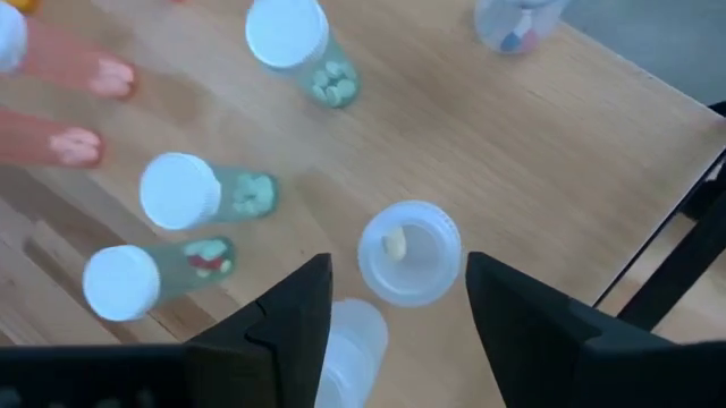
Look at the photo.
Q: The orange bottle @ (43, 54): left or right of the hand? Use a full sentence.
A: Relative to the end effector, the orange bottle @ (43, 54) falls on the left.
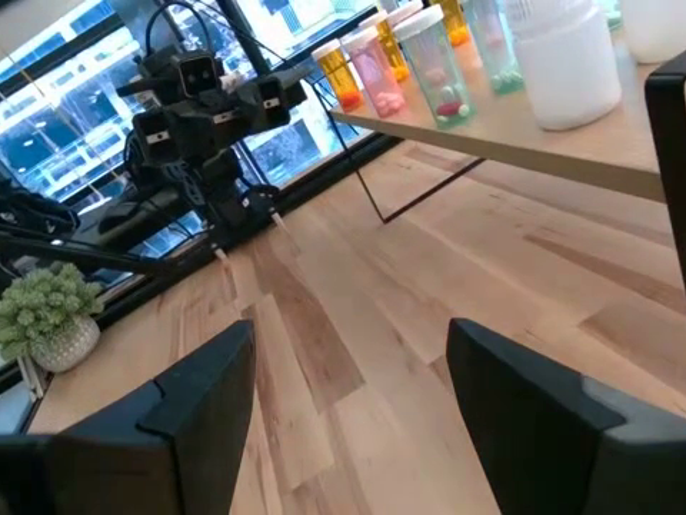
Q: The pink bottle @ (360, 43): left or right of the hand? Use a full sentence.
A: Relative to the end effector, the pink bottle @ (360, 43) falls on the right.
